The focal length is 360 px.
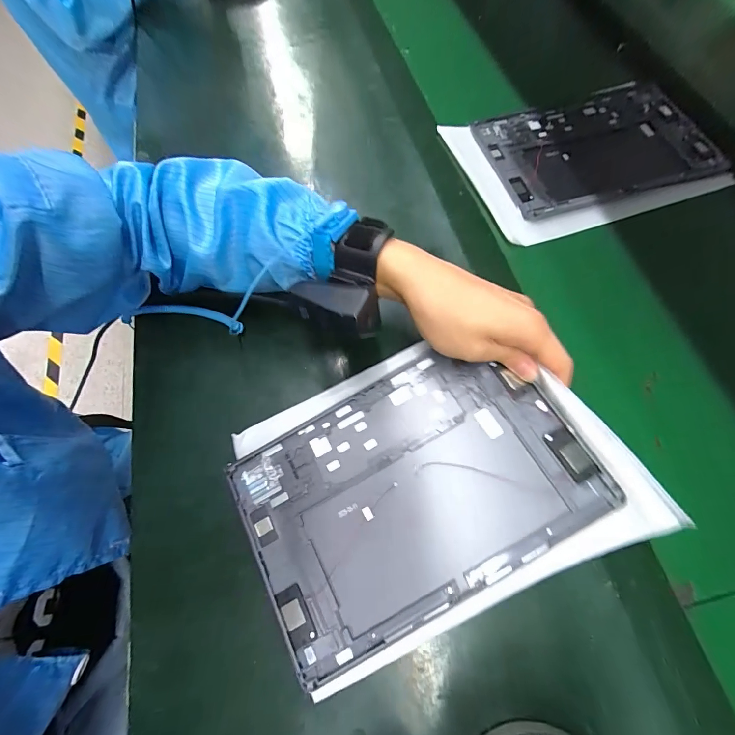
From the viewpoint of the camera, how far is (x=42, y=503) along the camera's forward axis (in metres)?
0.256

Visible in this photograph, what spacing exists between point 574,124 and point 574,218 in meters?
0.164

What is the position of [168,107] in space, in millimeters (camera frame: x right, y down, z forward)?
(-416, -544, 749)

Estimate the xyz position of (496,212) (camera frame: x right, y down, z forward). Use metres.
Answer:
(0.141, -0.170, 0.392)

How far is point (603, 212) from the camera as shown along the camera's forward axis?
1.299 feet

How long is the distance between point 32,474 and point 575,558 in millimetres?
390

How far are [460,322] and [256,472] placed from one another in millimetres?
204

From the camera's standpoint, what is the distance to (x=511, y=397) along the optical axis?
28.6cm

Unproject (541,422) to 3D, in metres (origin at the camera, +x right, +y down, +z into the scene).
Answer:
(0.133, 0.042, 0.274)

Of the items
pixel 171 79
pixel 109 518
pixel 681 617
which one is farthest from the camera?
pixel 171 79

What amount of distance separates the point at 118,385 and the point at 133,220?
107.8 cm

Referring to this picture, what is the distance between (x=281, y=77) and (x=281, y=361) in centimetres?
57.2

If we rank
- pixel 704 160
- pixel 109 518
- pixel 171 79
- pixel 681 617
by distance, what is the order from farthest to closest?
pixel 171 79 → pixel 704 160 → pixel 109 518 → pixel 681 617

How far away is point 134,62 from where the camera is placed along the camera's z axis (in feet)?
2.252

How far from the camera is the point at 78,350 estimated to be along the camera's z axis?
4.057 ft

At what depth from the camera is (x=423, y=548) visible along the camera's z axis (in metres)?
0.264

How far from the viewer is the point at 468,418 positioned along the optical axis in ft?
0.942

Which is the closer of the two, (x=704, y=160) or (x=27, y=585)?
(x=27, y=585)

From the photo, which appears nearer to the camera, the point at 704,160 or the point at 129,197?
the point at 129,197

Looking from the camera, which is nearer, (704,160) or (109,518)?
(109,518)

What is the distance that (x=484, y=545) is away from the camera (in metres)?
0.254

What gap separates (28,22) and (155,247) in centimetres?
85.6

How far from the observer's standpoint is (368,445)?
293 mm
